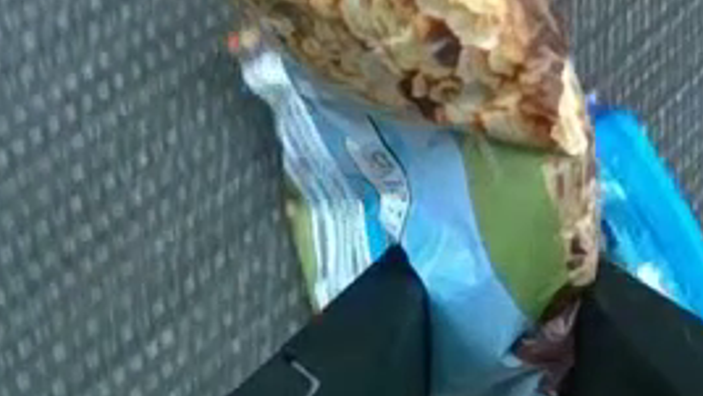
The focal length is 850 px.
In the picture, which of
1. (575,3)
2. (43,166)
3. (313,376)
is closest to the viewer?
(313,376)

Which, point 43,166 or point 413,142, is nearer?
point 413,142

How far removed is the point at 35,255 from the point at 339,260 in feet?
0.262

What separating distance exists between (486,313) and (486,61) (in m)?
0.029

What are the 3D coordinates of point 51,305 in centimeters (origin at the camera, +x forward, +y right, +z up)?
(23.1, -7.8, -2.8)

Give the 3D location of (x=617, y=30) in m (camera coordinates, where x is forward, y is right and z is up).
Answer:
(0.296, 0.096, 0.060)

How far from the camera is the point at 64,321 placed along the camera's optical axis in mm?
232

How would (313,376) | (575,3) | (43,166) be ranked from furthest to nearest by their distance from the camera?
(575,3) > (43,166) > (313,376)

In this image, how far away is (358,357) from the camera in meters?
0.075

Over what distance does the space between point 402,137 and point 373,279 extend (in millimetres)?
17

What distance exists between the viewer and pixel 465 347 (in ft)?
0.299

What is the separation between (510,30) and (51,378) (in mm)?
193

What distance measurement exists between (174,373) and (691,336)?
186 mm

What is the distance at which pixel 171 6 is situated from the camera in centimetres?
24.3

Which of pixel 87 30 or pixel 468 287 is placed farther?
pixel 87 30

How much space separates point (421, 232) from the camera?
0.091 m

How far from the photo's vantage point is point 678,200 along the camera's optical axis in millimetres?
271

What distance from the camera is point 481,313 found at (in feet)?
0.293

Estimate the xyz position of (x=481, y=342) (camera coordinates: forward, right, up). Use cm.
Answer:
(9.0, 1.4, -1.5)

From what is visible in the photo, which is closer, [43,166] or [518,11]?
[518,11]

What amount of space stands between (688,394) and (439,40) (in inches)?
1.40

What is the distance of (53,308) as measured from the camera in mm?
232

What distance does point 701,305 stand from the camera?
0.905ft
